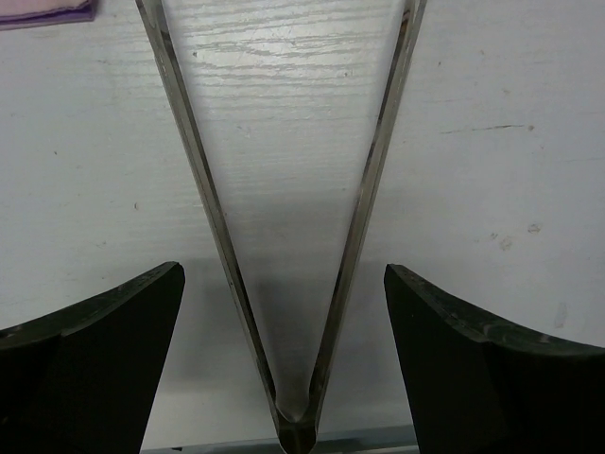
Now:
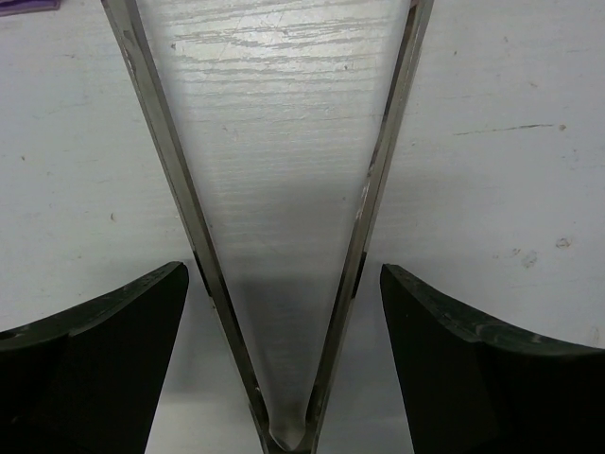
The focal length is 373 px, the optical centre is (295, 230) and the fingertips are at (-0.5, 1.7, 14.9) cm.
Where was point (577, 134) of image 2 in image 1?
[543, 134]
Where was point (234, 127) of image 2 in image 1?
[248, 125]
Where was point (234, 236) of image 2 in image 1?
[245, 223]
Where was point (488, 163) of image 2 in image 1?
[468, 158]
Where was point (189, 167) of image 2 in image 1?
[208, 161]
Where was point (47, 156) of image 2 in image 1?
[78, 151]
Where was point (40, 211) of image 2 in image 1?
[69, 201]
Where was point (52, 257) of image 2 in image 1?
[79, 243]
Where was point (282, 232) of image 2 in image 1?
[288, 220]
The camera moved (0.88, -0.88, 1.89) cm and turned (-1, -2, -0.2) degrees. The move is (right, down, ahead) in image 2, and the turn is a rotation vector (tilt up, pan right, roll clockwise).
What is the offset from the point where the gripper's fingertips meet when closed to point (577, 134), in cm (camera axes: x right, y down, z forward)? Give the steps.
In image 1: (543, 134)
Lens distortion: small
With the camera's turn undone = (543, 134) rotated by (1, 2, 0.2) degrees = (564, 125)
Parallax in x = 564 - 577 = -13 px
Pixels from centre = 564 - 295 = 269 px
Depth = (focal length * move right - pixels from centre * move ahead) / parallax = (373 * 0.88 - 269 * 1.89) / (-13) = (328.24 - 508.41) / (-13) = -180.17 / (-13) = 13.9 cm
Right of the camera ~ 10.7 cm
Down from the camera ~ -3.6 cm
From the fingertips = (right, down, depth) - fingertips = (10.7, -3.6, 13.9) - (-0.5, 1.7, 14.9) = (11.2, -5.3, -1.0) cm
Is that point where the fingertips would close? no
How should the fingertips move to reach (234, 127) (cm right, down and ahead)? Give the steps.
In image 1: (248, 125)
Lens distortion: small
With the camera's turn undone = (248, 125) rotated by (1, 2, 0.2) degrees = (261, 118)
Parallax in x = 261 - 234 = 27 px
Pixels from centre = 261 - 295 = -34 px
Depth = (focal length * move right - pixels from centre * move ahead) / parallax = (373 * 0.88 - (-34) * 1.89) / 27 = (328.24 - (-64.26)) / 27 = 392.5 / 27 = 14.5 cm
Right of the camera = (x - centre x) * depth / focal length = (234 - 295) * 14.5 / 373 = -2.4 cm
Down from the camera = (y - centre y) * depth / focal length = (127 - 230) * 14.5 / 373 = -4.0 cm
From the fingertips = (right, down, depth) - fingertips = (-2.4, -4.0, 14.5) - (-0.5, 1.7, 14.9) = (-1.9, -5.7, -0.4) cm
Is that point where the fingertips would close? no
